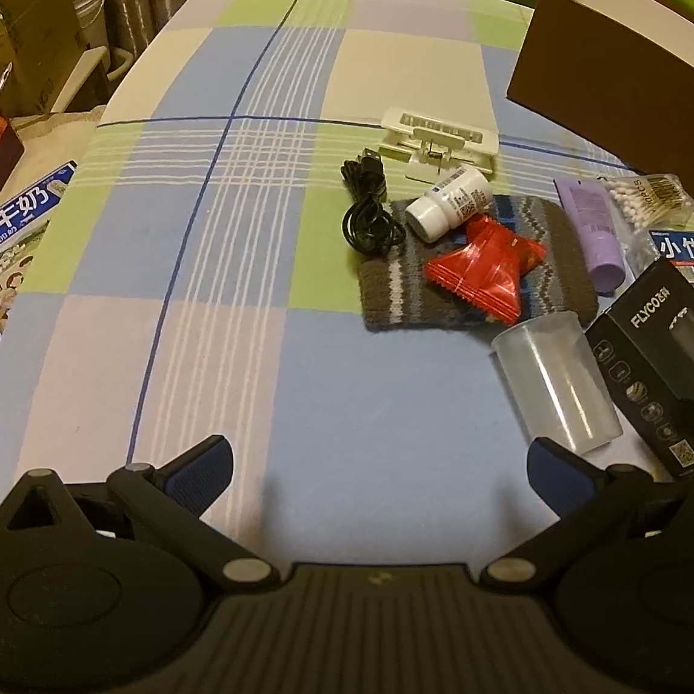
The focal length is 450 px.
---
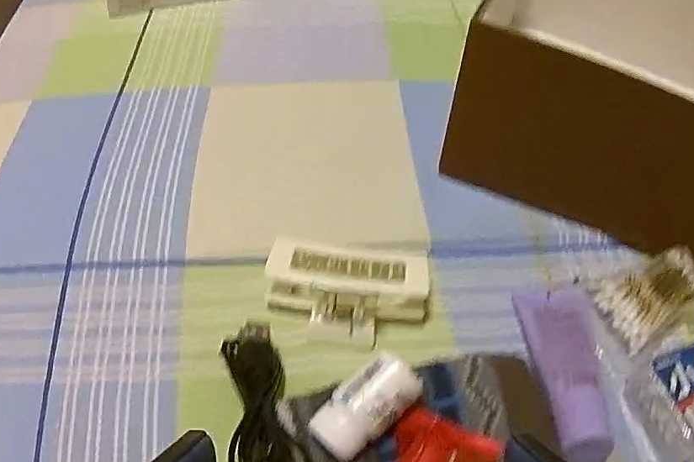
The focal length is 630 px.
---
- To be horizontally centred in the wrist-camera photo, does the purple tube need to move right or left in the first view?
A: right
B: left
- B
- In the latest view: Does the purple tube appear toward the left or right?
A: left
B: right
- B
